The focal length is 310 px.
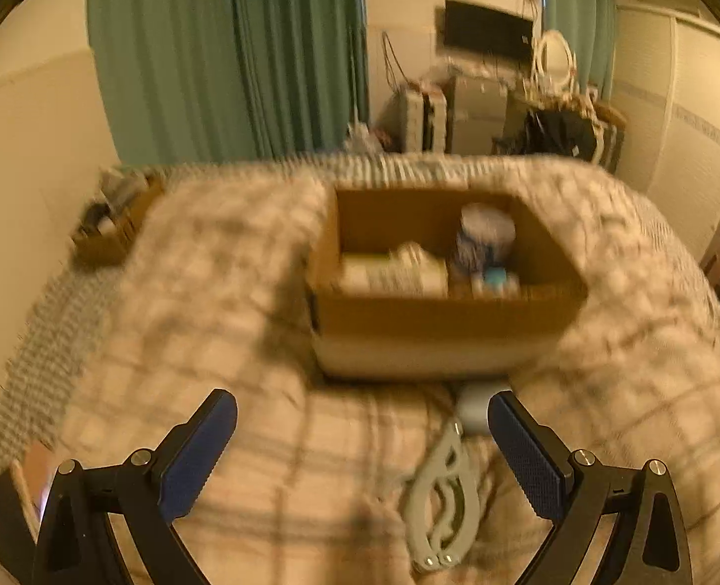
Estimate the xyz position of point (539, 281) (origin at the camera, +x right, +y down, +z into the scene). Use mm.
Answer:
(181, -12, 272)

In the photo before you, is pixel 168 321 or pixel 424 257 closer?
pixel 168 321

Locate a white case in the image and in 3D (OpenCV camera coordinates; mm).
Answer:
(472, 410), at (94, 97, 228)

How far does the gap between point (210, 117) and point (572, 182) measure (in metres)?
1.74

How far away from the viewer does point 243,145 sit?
192.9 centimetres

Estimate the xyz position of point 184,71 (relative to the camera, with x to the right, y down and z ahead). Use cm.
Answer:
(-85.0, -109.0, 101.3)

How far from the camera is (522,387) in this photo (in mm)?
231

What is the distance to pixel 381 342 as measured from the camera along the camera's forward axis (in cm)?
21.6

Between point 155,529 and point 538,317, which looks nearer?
point 155,529

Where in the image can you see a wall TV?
(487, 30)

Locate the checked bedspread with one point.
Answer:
[199,289]

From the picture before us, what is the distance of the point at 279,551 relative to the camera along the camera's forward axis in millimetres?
111

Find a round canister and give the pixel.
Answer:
[484,239]

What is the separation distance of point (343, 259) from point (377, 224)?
0.06m

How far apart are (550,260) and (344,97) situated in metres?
2.33

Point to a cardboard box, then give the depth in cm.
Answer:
(448,313), 19.7 cm

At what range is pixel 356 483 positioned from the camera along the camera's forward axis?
0.16 meters

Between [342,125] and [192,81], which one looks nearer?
[192,81]

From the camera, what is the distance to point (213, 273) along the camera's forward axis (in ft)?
1.05

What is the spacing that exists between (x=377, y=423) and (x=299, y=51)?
8.058 feet

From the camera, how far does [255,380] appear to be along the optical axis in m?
0.21

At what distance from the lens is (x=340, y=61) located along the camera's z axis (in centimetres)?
182.1
